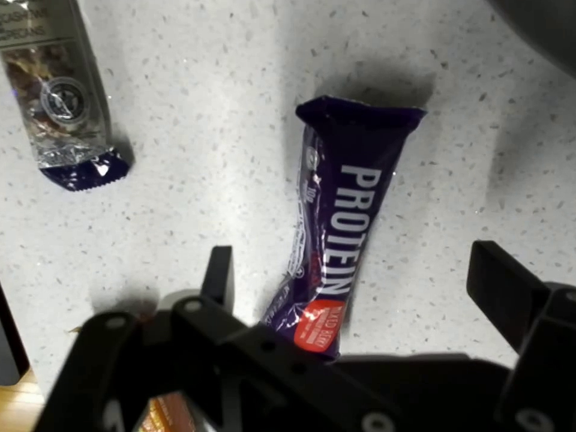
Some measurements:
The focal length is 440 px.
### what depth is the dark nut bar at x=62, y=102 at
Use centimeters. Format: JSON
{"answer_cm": 18.1}

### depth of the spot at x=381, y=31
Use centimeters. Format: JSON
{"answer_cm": 17.0}

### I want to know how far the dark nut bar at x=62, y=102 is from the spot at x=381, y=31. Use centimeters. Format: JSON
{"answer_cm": 13.4}

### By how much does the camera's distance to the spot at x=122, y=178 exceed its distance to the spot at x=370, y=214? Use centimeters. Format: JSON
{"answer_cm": 3.0}

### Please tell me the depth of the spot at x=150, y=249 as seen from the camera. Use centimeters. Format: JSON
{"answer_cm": 22.9}

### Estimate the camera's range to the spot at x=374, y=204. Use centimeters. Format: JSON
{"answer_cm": 18.2}

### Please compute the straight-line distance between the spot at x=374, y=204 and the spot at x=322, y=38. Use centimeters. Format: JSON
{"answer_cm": 7.0}

